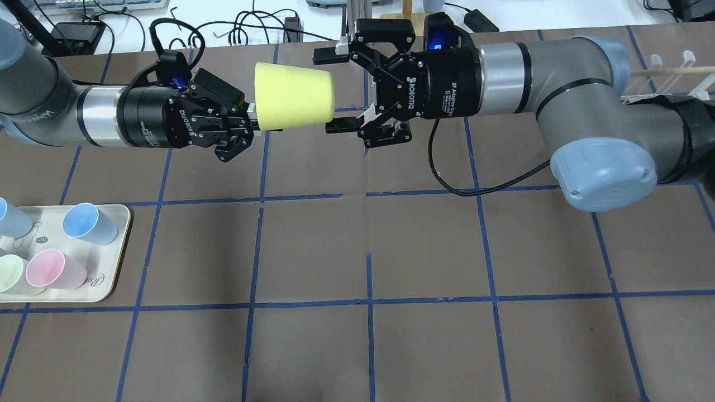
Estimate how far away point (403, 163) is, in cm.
90.9
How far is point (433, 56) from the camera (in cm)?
40.6
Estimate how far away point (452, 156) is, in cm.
91.1
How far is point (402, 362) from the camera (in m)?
0.737
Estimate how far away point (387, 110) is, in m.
0.440
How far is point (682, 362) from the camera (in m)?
0.715
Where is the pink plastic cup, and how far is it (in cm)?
(46, 267), 80.5 cm
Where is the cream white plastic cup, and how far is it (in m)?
(13, 278), 0.773 m
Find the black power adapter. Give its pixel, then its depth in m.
(474, 19), 1.163 m
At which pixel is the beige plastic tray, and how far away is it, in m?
(72, 253), 0.865 m
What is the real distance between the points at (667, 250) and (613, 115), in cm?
63.1
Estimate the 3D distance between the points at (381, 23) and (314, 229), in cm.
54.0
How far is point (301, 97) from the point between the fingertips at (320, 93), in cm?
2.6
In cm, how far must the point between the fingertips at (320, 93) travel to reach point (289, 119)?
4.6
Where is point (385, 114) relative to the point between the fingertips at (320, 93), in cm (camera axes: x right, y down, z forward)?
7.3, 2.3, 0.3
